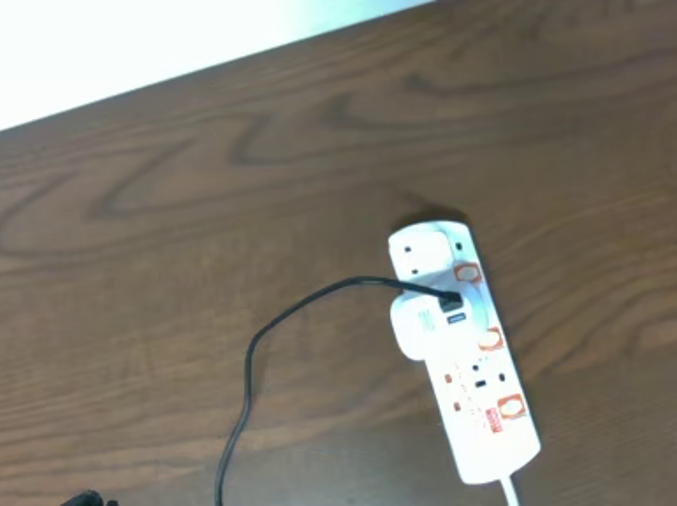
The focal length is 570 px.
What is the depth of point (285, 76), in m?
0.52
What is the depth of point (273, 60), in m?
0.53
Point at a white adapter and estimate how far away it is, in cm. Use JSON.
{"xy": [451, 334], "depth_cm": 41.7}
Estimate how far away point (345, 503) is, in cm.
45.8
